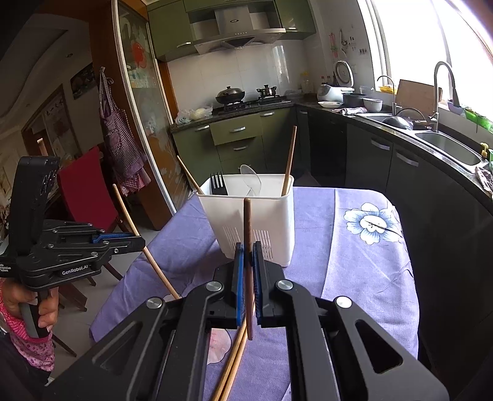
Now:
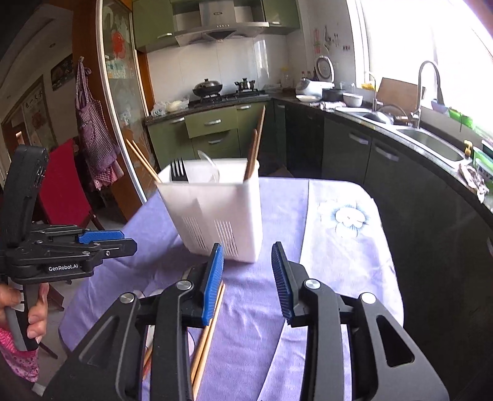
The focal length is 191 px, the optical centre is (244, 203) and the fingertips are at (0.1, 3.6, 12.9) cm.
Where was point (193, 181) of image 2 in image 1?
[233, 193]
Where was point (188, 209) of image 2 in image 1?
[229, 220]
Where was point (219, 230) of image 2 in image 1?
[257, 238]
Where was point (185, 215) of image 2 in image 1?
[225, 225]
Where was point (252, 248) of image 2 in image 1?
[287, 254]
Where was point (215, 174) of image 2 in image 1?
[255, 188]
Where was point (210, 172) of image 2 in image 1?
[250, 185]
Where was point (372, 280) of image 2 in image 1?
[392, 283]
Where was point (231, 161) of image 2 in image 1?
[266, 175]
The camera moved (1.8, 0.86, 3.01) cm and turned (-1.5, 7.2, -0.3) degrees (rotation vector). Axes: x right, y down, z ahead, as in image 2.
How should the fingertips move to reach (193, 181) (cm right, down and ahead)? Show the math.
Match in image 1: (233, 193)
Lens distortion: small
With the camera's turn undone = (233, 193) rotated by (1.5, -7.2, 0.3) degrees = (209, 188)
Parallax in x = 209 − 193 = 16 px
Pixels from centre = 209 − 244 = -35 px
Depth = (focal length × move right − pixels from centre × move ahead) ÷ parallax = (191 × 1.8 − (-35) × 3.01) ÷ 16 = (343.8 − (-105.35)) ÷ 16 = 449.15 ÷ 16 = 28.1 cm
Right of the camera ≈ -7.8 cm
Down from the camera ≈ -3.4 cm
Offset = (right, down, depth) − fingertips = (-7.8, -3.4, 28.1) − (0.1, 3.6, 12.9) = (-7.9, -7.0, 15.2) cm
Between the fingers? no
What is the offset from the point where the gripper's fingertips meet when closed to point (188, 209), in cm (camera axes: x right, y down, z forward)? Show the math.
Match in image 1: (229, 220)
Lens distortion: too large to triangulate
Depth by eye ≈ 25.9 cm
Right of the camera ≈ -7.9 cm
Down from the camera ≈ 0.8 cm
Offset = (right, down, depth) − fingertips = (-7.9, 0.8, 25.9) − (0.1, 3.6, 12.9) = (-8.0, -2.8, 13.0) cm
Between the fingers? no
